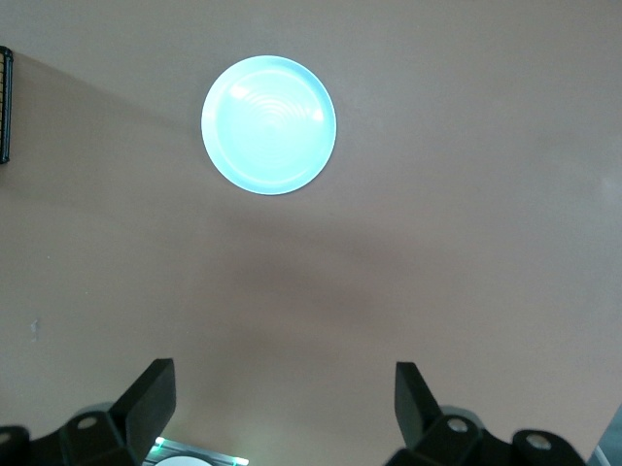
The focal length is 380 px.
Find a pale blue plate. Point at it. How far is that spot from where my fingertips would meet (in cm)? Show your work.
Where the fingertips would meet: at (288, 371), depth ≈ 16.4 cm
Pale blue plate: at (268, 121), depth ≈ 52.7 cm
Ahead = object depth − fingertip depth = 52.7 − 16.4 = 36.3 cm
Right of the fingertips ≈ -5.2 cm
Down from the fingertips ≈ -21.8 cm
Straight-line distance = √(ahead² + right² + down²) = √(36.3² + (-5.2)² + (-21.8)²) = 42.7 cm
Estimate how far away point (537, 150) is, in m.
0.539
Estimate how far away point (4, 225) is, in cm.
56.5
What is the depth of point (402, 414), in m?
0.136
